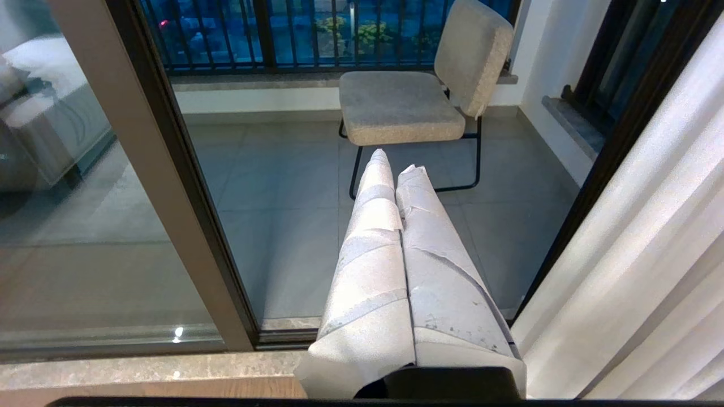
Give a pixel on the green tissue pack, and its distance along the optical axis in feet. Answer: There isn't a green tissue pack in this view.
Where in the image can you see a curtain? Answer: (651, 255)
